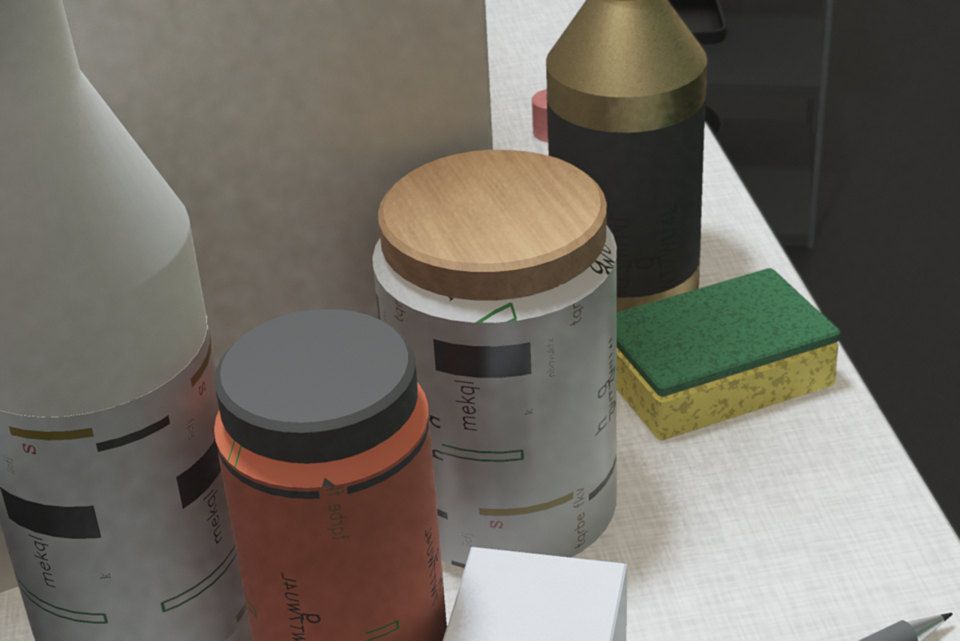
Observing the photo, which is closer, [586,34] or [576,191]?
[576,191]

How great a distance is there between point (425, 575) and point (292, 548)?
0.158 ft

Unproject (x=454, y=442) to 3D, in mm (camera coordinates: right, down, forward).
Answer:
(-9, 43, 579)

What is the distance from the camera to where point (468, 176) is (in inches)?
23.00

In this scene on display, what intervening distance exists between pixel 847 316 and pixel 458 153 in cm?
151.3

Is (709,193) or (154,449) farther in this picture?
(709,193)

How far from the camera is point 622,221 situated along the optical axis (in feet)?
2.344

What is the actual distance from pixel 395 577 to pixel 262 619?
1.86 inches

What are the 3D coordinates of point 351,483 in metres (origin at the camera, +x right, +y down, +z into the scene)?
(-0.036, 0.046, 0.463)

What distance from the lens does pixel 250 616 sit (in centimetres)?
51.6

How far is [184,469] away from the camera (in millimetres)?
498

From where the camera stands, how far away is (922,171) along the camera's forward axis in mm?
2322

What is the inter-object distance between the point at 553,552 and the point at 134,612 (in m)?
0.166

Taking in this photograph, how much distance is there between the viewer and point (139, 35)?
0.532 metres

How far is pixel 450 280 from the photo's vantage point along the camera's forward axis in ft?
1.779

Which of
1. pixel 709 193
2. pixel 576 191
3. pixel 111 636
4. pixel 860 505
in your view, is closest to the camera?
pixel 111 636

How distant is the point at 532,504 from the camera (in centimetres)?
59.3
